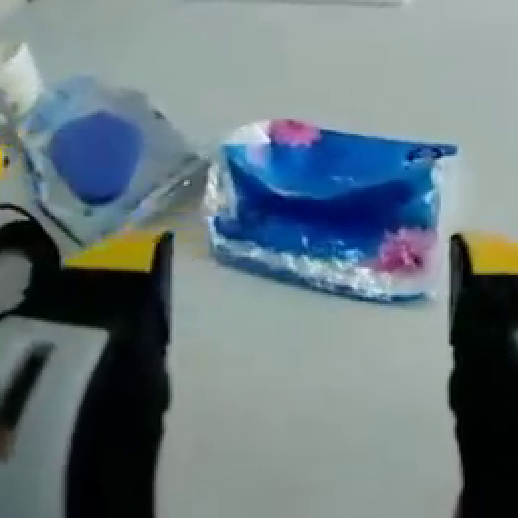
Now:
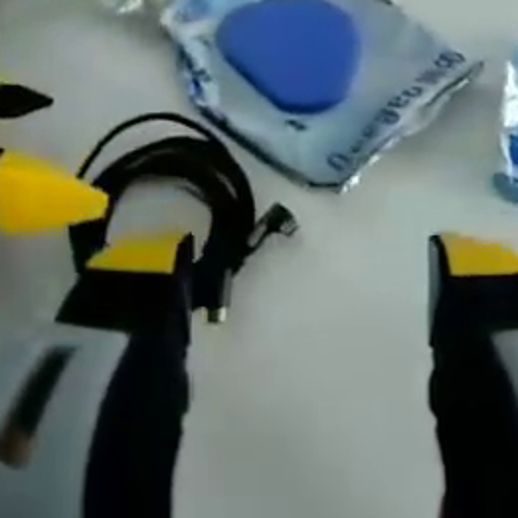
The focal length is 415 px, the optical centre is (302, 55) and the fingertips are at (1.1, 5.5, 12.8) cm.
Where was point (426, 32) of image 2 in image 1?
[181, 139]
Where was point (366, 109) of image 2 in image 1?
[131, 199]
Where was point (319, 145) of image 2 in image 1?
[96, 226]
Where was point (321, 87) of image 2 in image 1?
[108, 183]
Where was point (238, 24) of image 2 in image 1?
[63, 137]
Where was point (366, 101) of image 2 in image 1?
[133, 193]
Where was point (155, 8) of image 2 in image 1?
[13, 123]
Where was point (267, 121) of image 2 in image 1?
[74, 210]
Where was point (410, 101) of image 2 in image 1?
[150, 193]
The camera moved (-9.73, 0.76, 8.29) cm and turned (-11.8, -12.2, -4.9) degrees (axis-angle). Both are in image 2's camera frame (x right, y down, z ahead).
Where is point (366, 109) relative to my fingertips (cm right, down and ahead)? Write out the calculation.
Match in image 1: (131, 199)
Lens distortion: too large to triangulate
Depth ≈ 20.4 cm
Right of the camera = (x - centre x) * depth / focal length = (366 - 302) * 20.4 / 415 = 3.1 cm
Down from the camera = (y - centre y) * depth / focal length = (109 - 55) * 20.4 / 415 = 2.7 cm
Offset = (right, down, depth) - fingertips = (3.1, 2.7, 20.4) - (1.1, 5.5, 12.8) = (2.0, -2.8, 7.6) cm
Is that point where the fingertips would close? no
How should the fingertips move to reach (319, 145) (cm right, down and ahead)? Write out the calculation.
Match in image 1: (96, 226)
Lens distortion: too large to triangulate
Depth ≈ 19.8 cm
Right of the camera = (x - centre x) * depth / focal length = (319 - 302) * 19.8 / 415 = 0.8 cm
Down from the camera = (y - centre y) * depth / focal length = (145 - 55) * 19.8 / 415 = 4.3 cm
Offset = (right, down, depth) - fingertips = (0.8, 4.3, 19.8) - (1.1, 5.5, 12.8) = (-0.3, -1.2, 7.0) cm
Is that point where the fingertips would close? no
